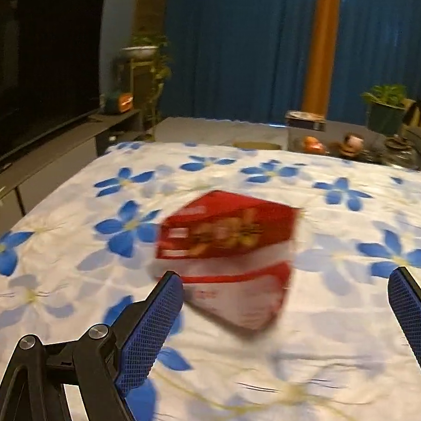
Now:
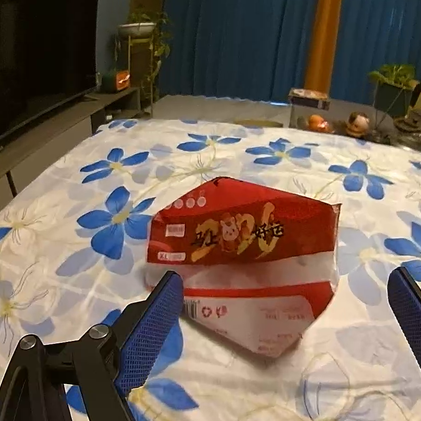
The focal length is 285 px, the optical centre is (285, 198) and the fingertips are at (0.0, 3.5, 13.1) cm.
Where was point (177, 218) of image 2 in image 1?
[180, 223]
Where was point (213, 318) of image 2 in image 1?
[207, 299]
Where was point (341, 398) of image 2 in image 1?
[310, 367]
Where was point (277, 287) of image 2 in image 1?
[258, 273]
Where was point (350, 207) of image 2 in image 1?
[328, 217]
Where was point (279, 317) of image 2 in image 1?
[259, 296]
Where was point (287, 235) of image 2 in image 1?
[265, 232]
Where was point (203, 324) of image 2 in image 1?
[199, 305]
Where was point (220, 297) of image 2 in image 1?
[213, 283]
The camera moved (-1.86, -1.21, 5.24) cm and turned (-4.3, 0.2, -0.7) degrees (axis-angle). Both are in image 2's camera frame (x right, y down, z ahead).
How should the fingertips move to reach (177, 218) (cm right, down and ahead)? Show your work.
Match in image 1: (180, 223)
Lens distortion: too large to triangulate
Estimated depth: about 20.0 cm
Right of the camera: about -8.1 cm
Down from the camera: about 1.5 cm
From the fingertips = (right, down, depth) - fingertips = (-8.1, 1.5, 20.0) - (0.0, 3.5, 13.1) = (-8.1, -2.0, 6.9) cm
Is that point where the fingertips would close? no
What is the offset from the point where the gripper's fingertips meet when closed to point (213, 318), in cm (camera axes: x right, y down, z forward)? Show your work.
Match in image 1: (207, 299)
Lens distortion: noticeable, but triangulation still works here
Without the rotation = (207, 299) rotated by (4.3, -0.2, 0.7) degrees = (207, 275)
Parallax in y = 275 - 318 = -43 px
Pixels from centre = 275 - 198 = 77 px
Depth = (focal length * move down - pixels from centre * move ahead) / parallax = (285 * (-1.21) - 77 * 5.24) / (-43) = (-344.85 - 403.48) / (-43) = -748.33 / (-43) = 17.4 cm
Right of the camera: about -4.9 cm
Down from the camera: about 8.0 cm
From the fingertips = (right, down, depth) - fingertips = (-4.9, 8.0, 17.4) - (0.0, 3.5, 13.1) = (-4.9, 4.5, 4.3) cm
Is that point where the fingertips would close? no
